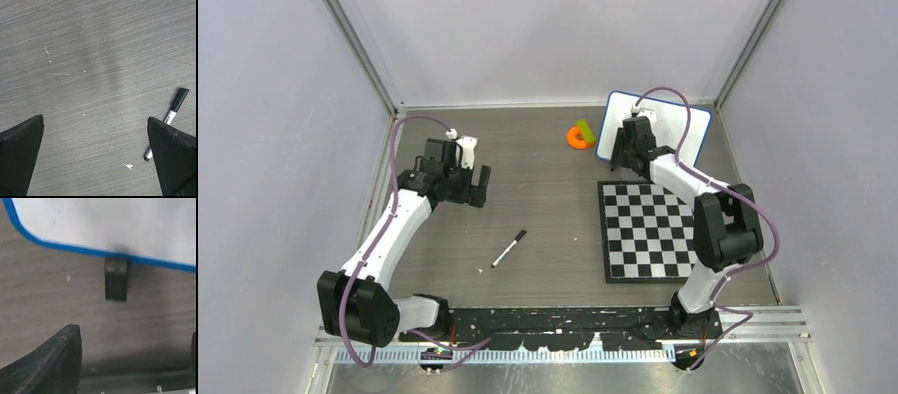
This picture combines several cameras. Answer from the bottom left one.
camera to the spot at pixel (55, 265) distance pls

approximately 9.8 inches

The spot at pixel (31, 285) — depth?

approximately 10.0 inches

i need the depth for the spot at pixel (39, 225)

approximately 8.4 inches

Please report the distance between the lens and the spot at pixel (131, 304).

approximately 9.4 inches

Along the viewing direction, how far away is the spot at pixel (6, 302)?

approximately 10.2 inches

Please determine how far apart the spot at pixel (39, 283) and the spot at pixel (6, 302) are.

approximately 1.1 inches

